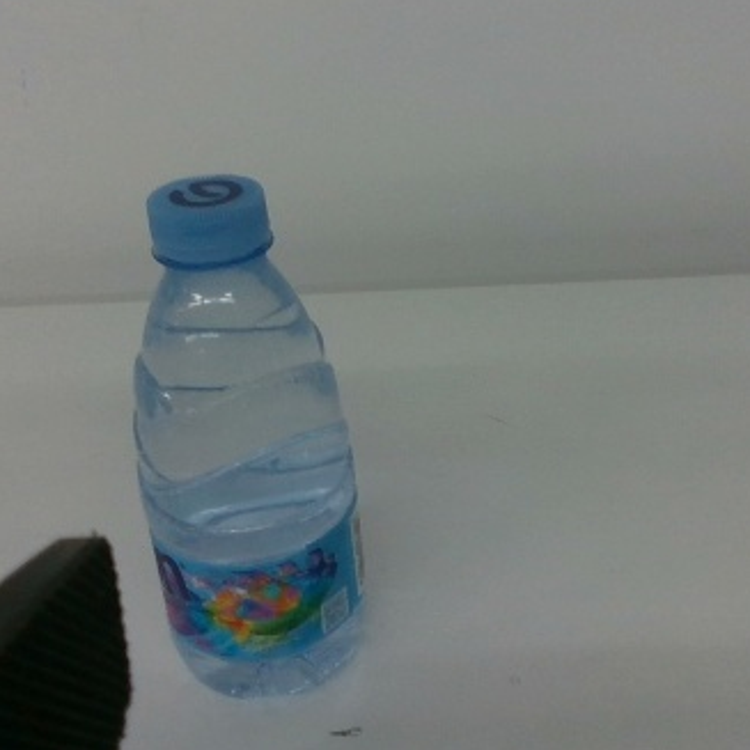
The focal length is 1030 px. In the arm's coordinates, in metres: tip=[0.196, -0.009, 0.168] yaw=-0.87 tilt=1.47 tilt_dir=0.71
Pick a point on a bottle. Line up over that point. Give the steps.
Bottle: at (244, 450)
Where the gripper would land: below the picture
Error right in the picture ≈ -0.056 m
Error up in the picture ≈ 0.153 m
Picture right, in the arm's axes = (cos(yaw), sin(yaw)) = (cos(-0.87), sin(-0.87)) = (0.645, -0.764)
Picture up, in the arm's axes = (-sin(yaw), cos(yaw)) = (0.764, 0.645)
Move = error right × picture right + error up × picture up = -0.056 × (0.645, -0.764) + 0.153 × (0.764, 0.645) = (0.081, 0.141) m
Goal = tip + move = (0.196, -0.009) + (0.081, 0.141) = (0.277, 0.132) m
Length of the move = √(0.081² + 0.141²) = 0.163 m
Lined up before moving (within 0.02 m)? 0.163 ≥ 0.02, so no
